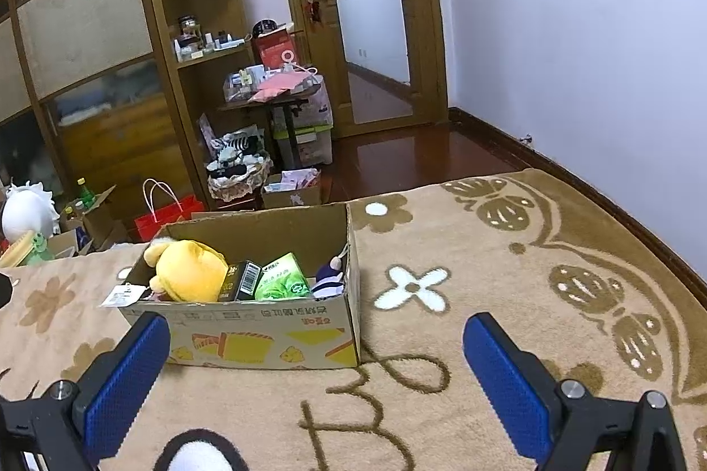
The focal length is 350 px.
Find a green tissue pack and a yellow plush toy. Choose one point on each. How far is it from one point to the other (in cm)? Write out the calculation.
Green tissue pack: at (284, 277), depth ≈ 33.3 cm
Yellow plush toy: at (191, 269), depth ≈ 34.4 cm
Gap across the image ≈ 10.0 cm
Depth gap = 34.4 - 33.3 = 1.1 cm
Total distance = sqrt(gap across the image^2 + depth gap^2) = sqrt(10.0^2 + 1.1^2) = 10.1 cm
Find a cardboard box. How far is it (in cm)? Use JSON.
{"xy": [256, 339], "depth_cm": 31.1}
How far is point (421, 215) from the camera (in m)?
0.522
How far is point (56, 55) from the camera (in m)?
1.085
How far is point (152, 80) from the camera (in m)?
1.325
